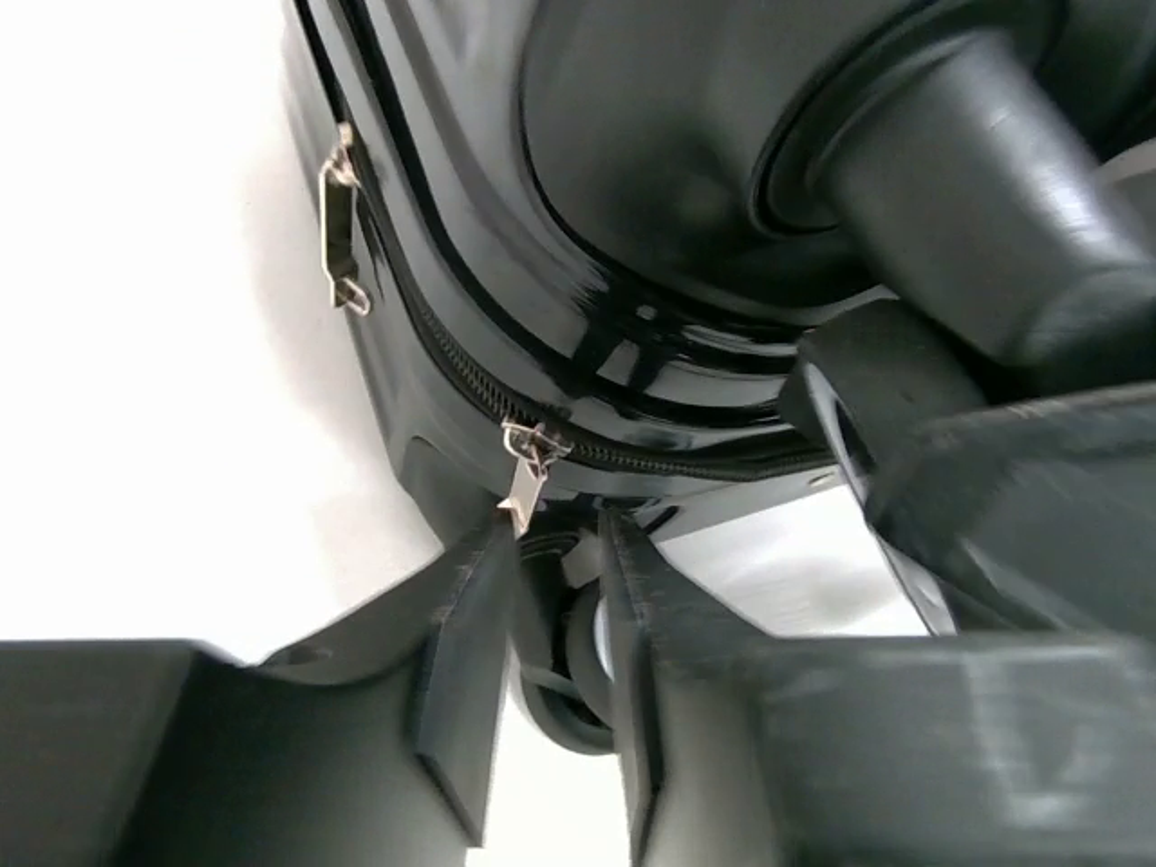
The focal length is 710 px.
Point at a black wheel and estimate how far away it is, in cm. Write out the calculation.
Position in the image: (560, 717)
Edge pixels: (553, 739), (572, 700)
Span in the image = √((572 − 553)² + (739 − 700)²) = 43 px
True span ≈ 1.4 cm
Depth = focal length × true span ÷ span in the image = 710 × 1.4 ÷ 43 = 23.1 cm
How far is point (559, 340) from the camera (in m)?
0.140
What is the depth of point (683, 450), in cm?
16.8
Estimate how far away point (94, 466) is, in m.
0.230
